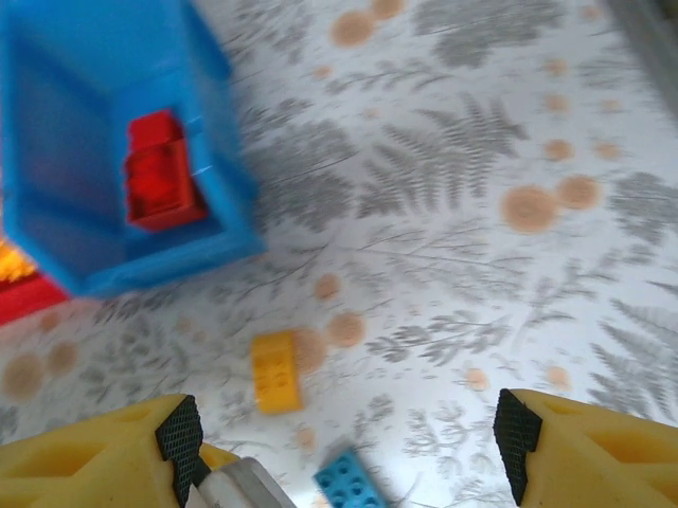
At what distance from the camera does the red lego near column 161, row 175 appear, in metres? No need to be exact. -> 0.35 metres
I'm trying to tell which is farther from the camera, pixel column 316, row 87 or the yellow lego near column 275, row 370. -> pixel column 316, row 87
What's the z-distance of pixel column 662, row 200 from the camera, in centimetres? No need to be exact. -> 32 centimetres
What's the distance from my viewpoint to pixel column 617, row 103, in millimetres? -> 340 millimetres
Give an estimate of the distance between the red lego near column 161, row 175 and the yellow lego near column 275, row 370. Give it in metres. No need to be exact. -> 0.19 metres
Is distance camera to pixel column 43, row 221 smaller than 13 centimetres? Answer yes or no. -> no
